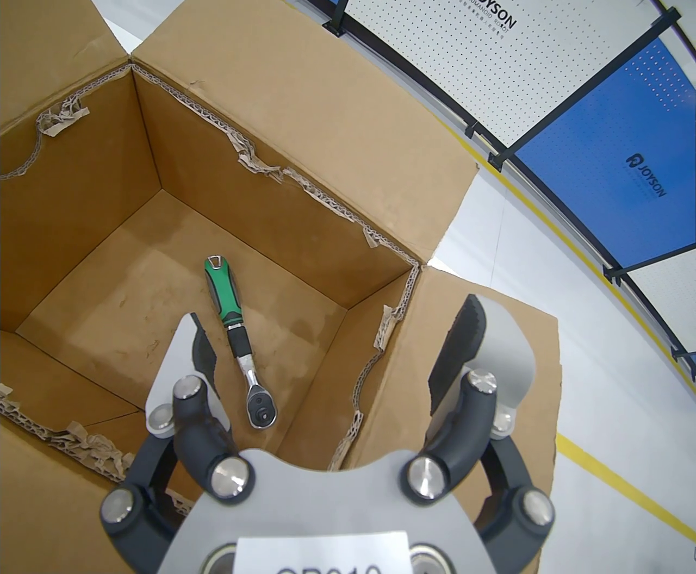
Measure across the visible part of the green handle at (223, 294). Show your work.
Actual size ≈ 8.4 cm
Edge pixels: (211, 255), (233, 324)
Size in the image = √((233 − 211)² + (324 − 255)²) = 72 px
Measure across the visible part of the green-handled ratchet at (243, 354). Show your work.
Actual size ≈ 19.6 cm
Edge pixels: (213, 255), (266, 427)
Size in the image = √((266 − 213)² + (427 − 255)²) = 180 px
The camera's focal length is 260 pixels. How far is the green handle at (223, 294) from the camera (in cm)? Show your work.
Depth = focal length × actual size ÷ size in the image = 260 × 8.4 ÷ 72 = 30.3 cm
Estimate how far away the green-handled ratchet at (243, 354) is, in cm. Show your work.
Depth = focal length × actual size ÷ size in the image = 260 × 19.6 ÷ 180 = 28.3 cm
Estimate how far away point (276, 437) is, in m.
0.292
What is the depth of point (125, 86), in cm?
19.7
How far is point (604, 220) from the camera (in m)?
1.830
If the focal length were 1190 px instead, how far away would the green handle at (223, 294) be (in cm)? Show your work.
Depth = focal length × actual size ÷ size in the image = 1190 × 8.4 ÷ 72 = 138.8 cm
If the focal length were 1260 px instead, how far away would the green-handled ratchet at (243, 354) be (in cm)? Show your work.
Depth = focal length × actual size ÷ size in the image = 1260 × 19.6 ÷ 180 = 137.2 cm
